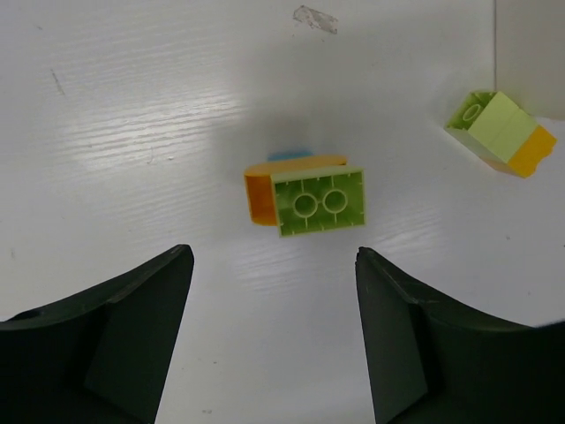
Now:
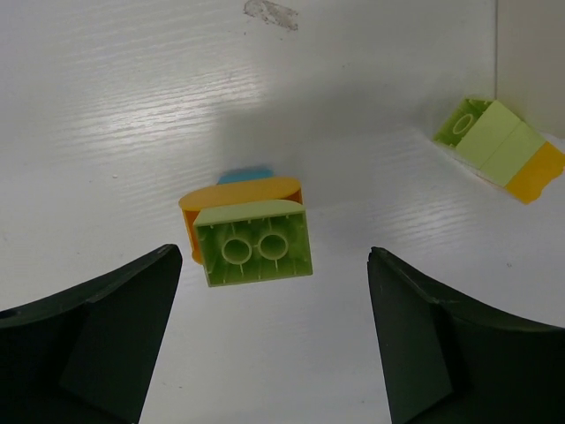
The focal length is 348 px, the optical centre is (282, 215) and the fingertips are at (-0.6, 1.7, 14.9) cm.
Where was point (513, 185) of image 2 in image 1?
[514, 162]
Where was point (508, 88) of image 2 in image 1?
[506, 84]
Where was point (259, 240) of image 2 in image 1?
[324, 196]
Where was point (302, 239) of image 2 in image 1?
[359, 195]
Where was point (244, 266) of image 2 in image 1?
[308, 220]
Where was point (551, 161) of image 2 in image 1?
[543, 141]
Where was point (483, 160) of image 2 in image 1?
[490, 140]
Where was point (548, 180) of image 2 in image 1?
[541, 158]
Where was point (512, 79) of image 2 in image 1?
[510, 75]
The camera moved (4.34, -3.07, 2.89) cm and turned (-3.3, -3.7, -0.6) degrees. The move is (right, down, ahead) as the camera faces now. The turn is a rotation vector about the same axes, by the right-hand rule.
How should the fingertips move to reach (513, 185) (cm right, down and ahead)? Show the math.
Same point in image 1: (514, 162)
Lens distortion: small
Without the rotation = (514, 162) rotated by (3.3, 3.7, 0.6) degrees = (551, 141)
Shift in y = 141 - 185 = -44 px
Pixels from centre = 141 - 215 = -74 px
Depth = (focal length * move down - pixels from centre * move ahead) / shift = (348 * (-3.07) - (-74) * 2.89) / (-44) = (-1068.36 - (-213.86)) / (-44) = -854.5 / (-44) = 19.4 cm
Right of the camera: about 13.0 cm
Down from the camera: about -1.7 cm
Offset = (right, down, depth) - fingertips = (13.0, -1.7, 19.4) - (-0.6, 1.7, 14.9) = (13.6, -3.4, 4.5) cm
Would the fingertips close on that exact spot? no
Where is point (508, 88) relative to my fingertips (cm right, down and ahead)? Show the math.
Same point in image 1: (506, 84)
Lens distortion: small
Without the rotation = (506, 84) rotated by (3.3, 3.7, 0.6) degrees = (547, 56)
Shift in x = 547 - 508 = 39 px
Pixels from centre = 547 - 282 = 265 px
Depth = (focal length * move right - pixels from centre * move ahead) / shift = (348 * 4.34 - 265 * 2.89) / 39 = (1510.32 - 765.85) / 39 = 744.47 / 39 = 19.1 cm
Right of the camera: about 12.6 cm
Down from the camera: about -7.0 cm
Offset = (right, down, depth) - fingertips = (12.6, -7.0, 19.1) - (-0.6, 1.7, 14.9) = (13.2, -8.7, 4.2) cm
Would the fingertips close on that exact spot? no
